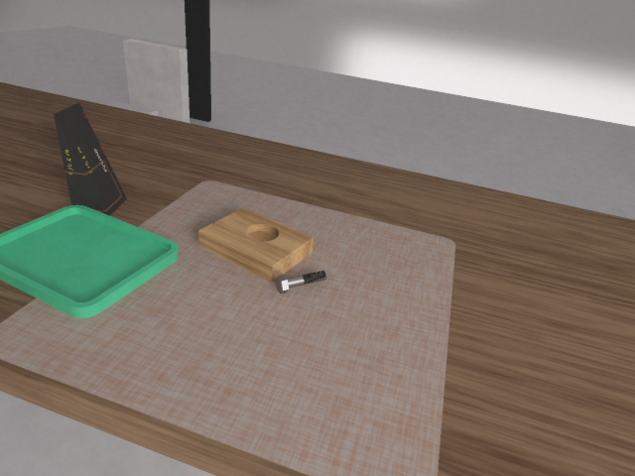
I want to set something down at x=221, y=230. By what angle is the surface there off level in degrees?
0
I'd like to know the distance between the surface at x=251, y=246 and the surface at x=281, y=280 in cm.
6
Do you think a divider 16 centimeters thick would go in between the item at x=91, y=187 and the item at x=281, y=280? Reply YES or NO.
YES
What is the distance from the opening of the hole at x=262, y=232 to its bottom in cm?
1
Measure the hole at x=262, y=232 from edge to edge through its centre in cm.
4
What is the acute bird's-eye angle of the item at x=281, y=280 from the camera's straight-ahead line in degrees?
59
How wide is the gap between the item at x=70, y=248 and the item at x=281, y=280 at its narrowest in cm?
11
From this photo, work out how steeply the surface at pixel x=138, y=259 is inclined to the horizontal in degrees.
0
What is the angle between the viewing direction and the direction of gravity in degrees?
59
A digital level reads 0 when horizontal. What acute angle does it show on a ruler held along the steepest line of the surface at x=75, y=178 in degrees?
90
